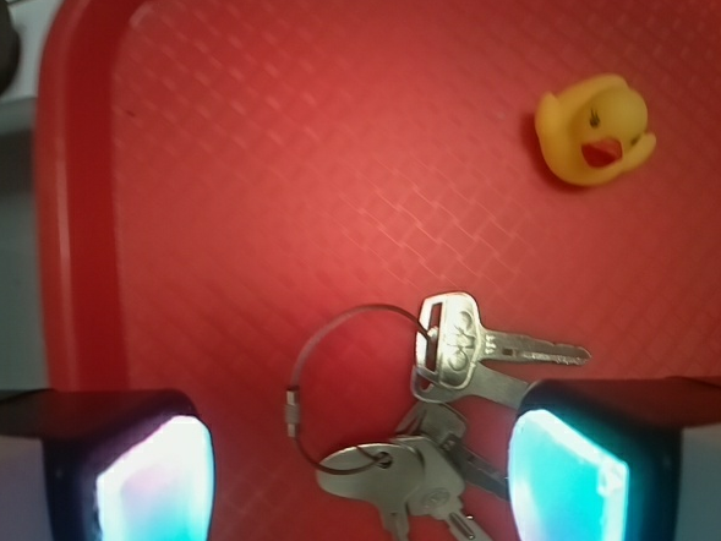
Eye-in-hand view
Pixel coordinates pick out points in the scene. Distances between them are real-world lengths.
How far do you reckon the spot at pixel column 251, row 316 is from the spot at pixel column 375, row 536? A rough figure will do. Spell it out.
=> eight centimetres
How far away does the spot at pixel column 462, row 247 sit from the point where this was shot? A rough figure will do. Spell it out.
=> thirteen centimetres
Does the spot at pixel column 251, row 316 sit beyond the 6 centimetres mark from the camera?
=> yes
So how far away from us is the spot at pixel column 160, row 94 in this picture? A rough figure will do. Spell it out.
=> thirteen centimetres
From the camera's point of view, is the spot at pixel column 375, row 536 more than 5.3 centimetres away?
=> yes
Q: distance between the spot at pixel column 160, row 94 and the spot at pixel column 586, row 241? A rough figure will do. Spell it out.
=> fifteen centimetres
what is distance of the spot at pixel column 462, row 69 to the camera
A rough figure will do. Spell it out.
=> thirteen centimetres
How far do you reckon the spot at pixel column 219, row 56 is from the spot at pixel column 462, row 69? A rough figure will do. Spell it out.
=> eight centimetres
